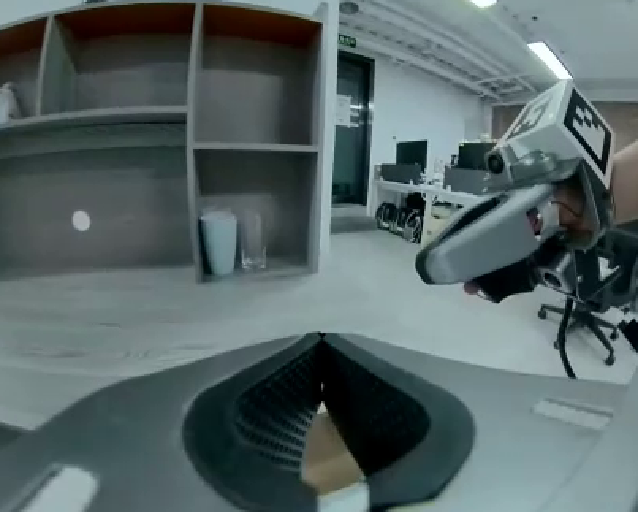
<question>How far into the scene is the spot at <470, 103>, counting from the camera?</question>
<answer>Roughly 3.63m.</answer>
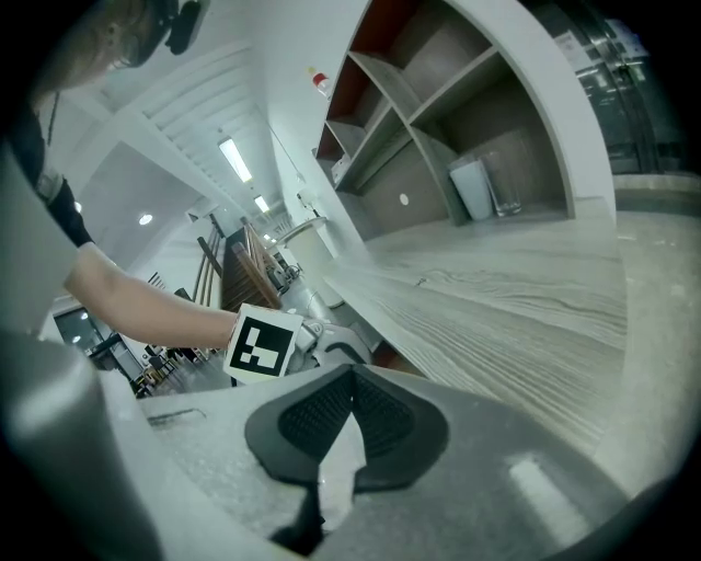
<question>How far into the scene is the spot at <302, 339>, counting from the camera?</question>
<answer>Roughly 0.17m.</answer>
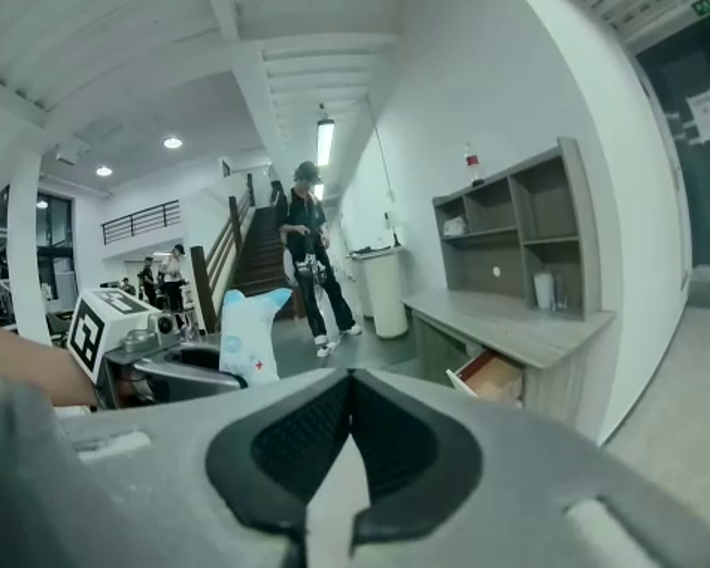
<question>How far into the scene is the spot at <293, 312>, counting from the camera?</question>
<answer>Roughly 3.25m.</answer>
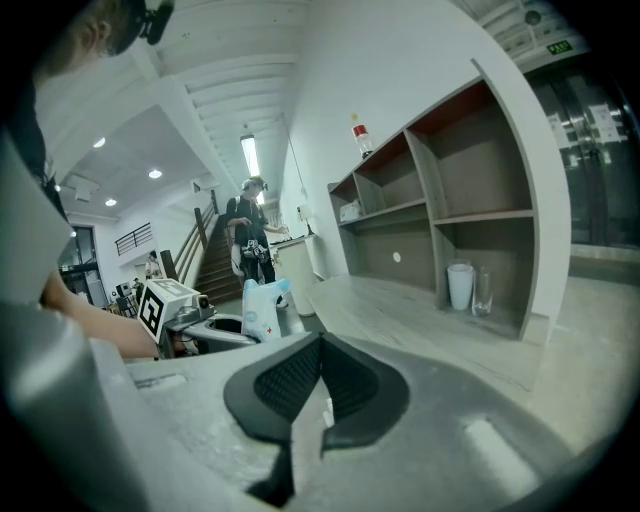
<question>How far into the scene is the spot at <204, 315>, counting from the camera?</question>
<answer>Roughly 0.19m.</answer>
